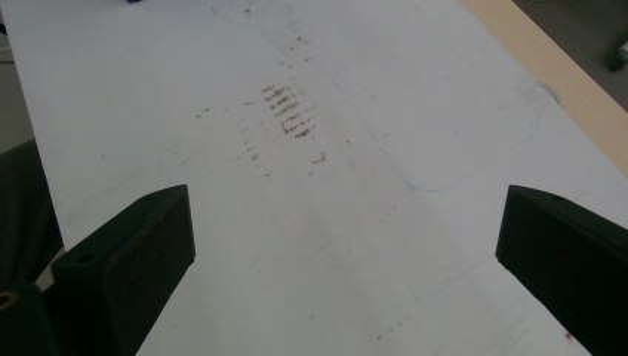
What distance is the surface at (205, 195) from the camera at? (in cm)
30.4 cm
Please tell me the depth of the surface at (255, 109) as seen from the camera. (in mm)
339 mm
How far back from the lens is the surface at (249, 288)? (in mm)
274 mm
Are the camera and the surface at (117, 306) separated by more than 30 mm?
Yep
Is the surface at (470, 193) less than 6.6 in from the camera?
Nope
